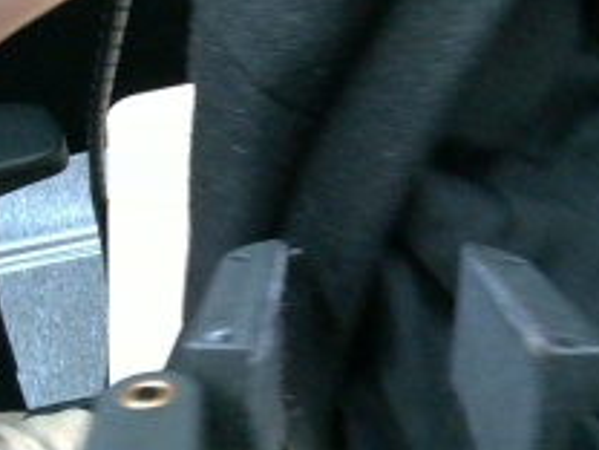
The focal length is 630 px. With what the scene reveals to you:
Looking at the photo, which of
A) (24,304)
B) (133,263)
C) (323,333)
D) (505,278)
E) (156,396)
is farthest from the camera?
(24,304)

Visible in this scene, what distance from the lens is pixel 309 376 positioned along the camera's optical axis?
0.129 metres

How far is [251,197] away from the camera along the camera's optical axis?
124 millimetres

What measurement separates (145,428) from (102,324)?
4.008 feet

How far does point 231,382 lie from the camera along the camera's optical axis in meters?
0.071

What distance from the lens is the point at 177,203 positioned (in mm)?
427

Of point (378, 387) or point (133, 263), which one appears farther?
point (133, 263)

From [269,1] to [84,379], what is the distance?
112.3 centimetres

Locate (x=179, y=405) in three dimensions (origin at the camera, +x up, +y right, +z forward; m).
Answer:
(-0.019, -0.012, 0.065)

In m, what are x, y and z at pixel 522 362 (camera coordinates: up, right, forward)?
(-0.016, 0.027, 0.074)

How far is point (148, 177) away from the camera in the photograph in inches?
17.70

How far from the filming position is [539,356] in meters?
0.070

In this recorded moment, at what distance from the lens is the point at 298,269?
0.126 metres

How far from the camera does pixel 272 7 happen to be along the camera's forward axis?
0.418ft

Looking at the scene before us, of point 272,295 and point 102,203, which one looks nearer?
point 272,295

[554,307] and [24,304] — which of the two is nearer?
[554,307]

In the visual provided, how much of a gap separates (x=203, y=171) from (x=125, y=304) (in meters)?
0.256

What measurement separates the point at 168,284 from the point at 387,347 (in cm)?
26.7

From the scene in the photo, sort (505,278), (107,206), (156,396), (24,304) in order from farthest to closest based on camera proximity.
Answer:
(24,304) > (107,206) > (505,278) > (156,396)

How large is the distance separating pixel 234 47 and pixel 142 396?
0.073 meters

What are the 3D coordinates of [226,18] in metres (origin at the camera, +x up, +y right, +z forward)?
(0.040, -0.014, 0.123)

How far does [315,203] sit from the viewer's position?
0.120 metres

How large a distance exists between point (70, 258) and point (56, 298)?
10.7 centimetres
